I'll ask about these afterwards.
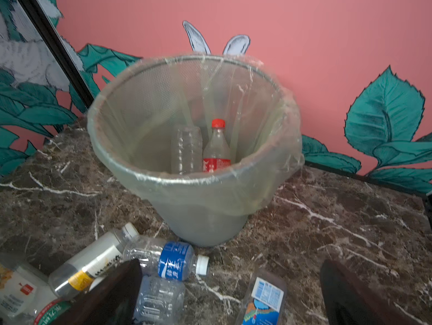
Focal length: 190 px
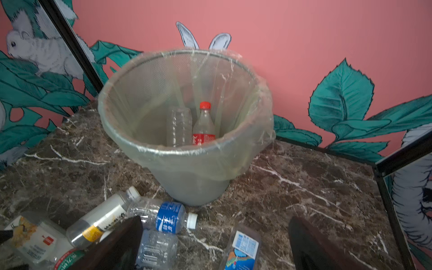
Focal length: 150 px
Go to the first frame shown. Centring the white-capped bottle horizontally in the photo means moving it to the right.
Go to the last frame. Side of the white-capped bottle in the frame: left.
